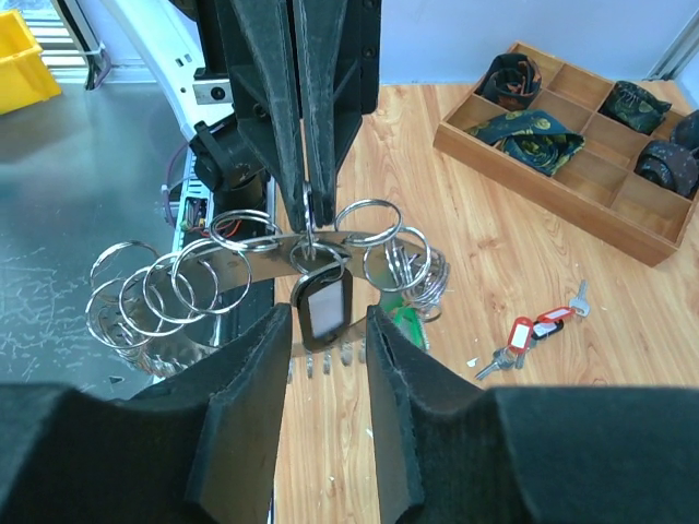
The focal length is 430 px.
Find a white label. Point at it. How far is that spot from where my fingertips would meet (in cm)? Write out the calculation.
Where the fingertips would meet: pixel (327, 315), depth ≈ 14.9 cm
White label: pixel (326, 306), depth ≈ 14.3 cm
Forward = object depth − fingertip depth = 14.3 − 14.9 = -0.6 cm
Right of the fingertips ≈ 0.0 cm
Down from the fingertips ≈ -0.4 cm
Total distance = √(forward² + right² + down²) = √((-0.6)² + 0.0² + (-0.4)²) = 0.7 cm
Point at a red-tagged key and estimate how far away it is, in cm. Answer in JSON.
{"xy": [522, 328], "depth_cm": 50.6}
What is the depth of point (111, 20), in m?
0.651
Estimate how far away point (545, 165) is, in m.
0.584
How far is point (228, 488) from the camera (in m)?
0.071
